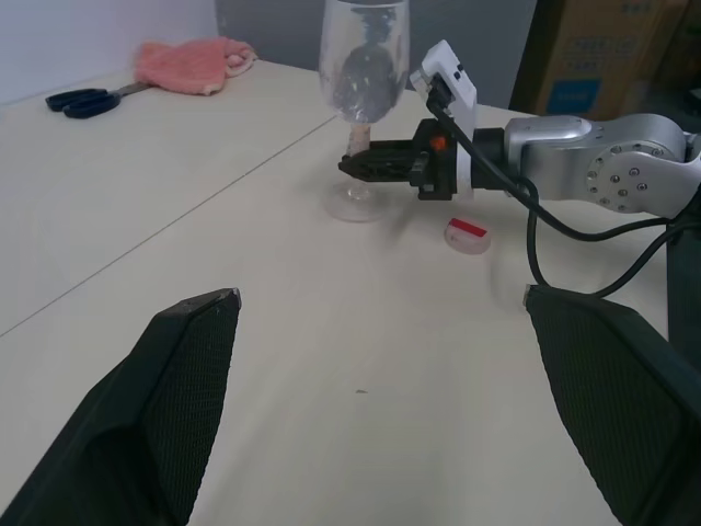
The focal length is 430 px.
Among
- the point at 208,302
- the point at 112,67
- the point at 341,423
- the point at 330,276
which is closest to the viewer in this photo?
the point at 208,302

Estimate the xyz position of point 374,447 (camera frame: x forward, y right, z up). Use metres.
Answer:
(0.222, 0.012, -0.093)

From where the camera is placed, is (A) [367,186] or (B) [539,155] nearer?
(B) [539,155]

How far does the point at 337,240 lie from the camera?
0.359 meters

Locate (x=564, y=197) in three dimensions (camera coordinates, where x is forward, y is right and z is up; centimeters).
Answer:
(31.9, 15.9, 5.3)

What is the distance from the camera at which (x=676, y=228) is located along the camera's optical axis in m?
0.291

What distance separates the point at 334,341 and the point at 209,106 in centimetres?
45.0

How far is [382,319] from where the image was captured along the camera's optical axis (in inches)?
11.45

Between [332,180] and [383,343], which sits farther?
[332,180]

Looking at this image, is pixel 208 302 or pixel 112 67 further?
pixel 112 67

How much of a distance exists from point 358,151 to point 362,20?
11.0 centimetres

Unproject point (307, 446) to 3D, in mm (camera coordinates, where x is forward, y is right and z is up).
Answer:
(221, -22, -92)

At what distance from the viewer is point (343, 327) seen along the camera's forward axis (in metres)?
0.285

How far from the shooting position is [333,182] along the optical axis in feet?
1.432

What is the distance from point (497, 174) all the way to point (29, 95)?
650 mm

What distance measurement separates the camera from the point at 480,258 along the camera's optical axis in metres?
0.341

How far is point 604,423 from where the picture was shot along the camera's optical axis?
0.244 ft

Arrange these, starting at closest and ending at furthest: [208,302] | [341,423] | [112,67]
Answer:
1. [208,302]
2. [341,423]
3. [112,67]

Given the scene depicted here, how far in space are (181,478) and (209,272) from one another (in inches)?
10.58

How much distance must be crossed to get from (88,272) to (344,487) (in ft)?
0.809

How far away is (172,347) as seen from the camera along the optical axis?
69 millimetres

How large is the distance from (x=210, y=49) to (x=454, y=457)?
738mm

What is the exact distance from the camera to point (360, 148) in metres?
0.365
